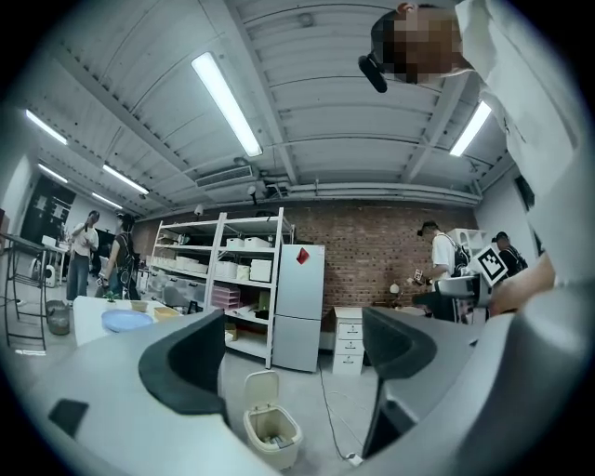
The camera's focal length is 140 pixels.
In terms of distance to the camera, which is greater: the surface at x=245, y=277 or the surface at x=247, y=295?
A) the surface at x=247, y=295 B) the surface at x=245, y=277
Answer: A) the surface at x=247, y=295
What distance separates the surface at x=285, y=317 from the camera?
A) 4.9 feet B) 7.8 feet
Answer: A) 4.9 feet
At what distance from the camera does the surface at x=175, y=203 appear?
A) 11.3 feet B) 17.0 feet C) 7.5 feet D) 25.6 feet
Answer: A) 11.3 feet
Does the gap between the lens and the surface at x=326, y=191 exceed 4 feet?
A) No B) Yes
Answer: B) Yes
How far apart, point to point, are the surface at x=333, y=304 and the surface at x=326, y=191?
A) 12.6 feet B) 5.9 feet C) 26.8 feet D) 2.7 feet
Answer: B) 5.9 feet
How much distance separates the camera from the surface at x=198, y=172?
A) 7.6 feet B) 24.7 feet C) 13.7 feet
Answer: A) 7.6 feet
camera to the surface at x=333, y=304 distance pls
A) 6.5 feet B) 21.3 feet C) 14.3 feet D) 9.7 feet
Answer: A) 6.5 feet
